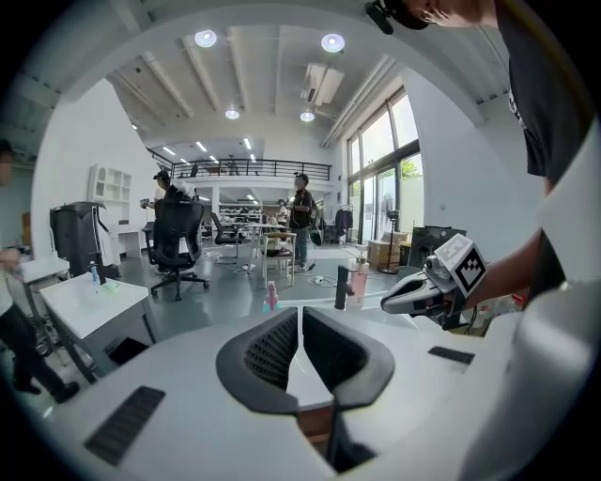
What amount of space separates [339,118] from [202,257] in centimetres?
647.0

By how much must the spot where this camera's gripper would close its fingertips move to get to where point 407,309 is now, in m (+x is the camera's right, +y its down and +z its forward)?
(0.177, 0.070, 0.088)

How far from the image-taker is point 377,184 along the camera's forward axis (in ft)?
13.24

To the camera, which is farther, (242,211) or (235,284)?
(242,211)

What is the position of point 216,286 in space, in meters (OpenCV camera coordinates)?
(-1.094, 0.620, 1.656)

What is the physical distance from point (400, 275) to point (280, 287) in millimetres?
1634

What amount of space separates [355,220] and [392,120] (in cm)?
366.6

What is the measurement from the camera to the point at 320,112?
4.63m

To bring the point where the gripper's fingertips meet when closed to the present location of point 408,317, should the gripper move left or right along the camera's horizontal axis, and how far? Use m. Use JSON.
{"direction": "right", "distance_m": 0.438}

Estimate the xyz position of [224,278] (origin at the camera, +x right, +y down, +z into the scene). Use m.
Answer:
(-1.106, 0.587, 1.912)

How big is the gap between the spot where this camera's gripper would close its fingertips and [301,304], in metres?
0.52

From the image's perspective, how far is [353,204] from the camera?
557.9 centimetres

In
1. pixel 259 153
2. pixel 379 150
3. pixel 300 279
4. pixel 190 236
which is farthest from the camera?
pixel 259 153

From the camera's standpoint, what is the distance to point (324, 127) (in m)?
6.17

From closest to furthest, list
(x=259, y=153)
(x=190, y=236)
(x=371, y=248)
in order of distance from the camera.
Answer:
1. (x=190, y=236)
2. (x=371, y=248)
3. (x=259, y=153)

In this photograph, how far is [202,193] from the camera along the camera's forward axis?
6119 millimetres

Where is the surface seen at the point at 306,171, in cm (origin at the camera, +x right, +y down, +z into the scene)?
(30.2, -324.1, 648.2)

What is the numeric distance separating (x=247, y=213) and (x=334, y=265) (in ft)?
16.21

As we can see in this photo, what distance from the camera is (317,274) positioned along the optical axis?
229.6 cm

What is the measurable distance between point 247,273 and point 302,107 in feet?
23.16

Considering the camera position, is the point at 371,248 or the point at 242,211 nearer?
the point at 371,248

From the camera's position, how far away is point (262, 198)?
291.62 inches

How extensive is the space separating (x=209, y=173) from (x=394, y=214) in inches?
300.67

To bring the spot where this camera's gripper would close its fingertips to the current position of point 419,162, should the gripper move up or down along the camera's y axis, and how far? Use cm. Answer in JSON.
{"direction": "up", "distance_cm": 180.7}

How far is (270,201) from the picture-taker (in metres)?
7.41

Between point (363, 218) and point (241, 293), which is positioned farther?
point (363, 218)

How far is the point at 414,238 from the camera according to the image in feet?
5.81
